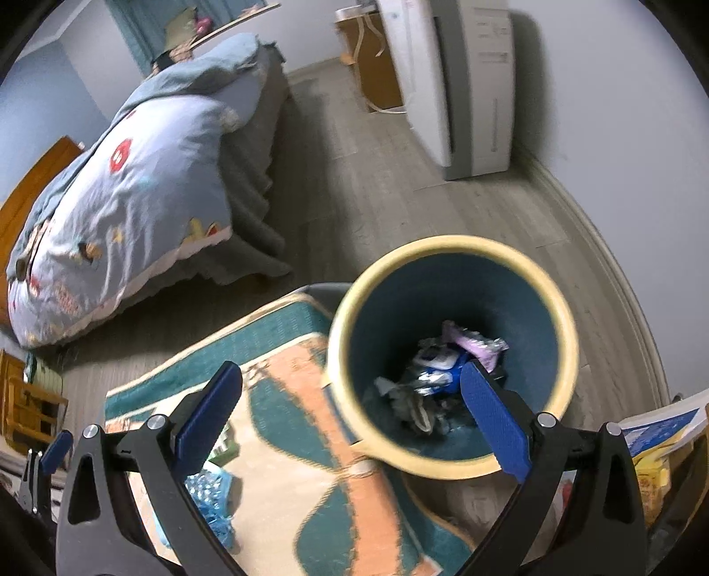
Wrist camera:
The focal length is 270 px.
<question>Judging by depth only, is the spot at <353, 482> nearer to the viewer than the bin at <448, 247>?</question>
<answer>yes</answer>
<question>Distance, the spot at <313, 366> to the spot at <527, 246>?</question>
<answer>565 mm</answer>
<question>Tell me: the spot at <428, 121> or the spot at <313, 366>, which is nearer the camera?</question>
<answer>the spot at <313, 366></answer>
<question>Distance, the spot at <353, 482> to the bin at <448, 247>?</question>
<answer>277 mm</answer>
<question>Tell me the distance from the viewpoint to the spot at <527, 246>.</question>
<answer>551 mm</answer>
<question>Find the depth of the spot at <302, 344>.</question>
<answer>316 mm</answer>
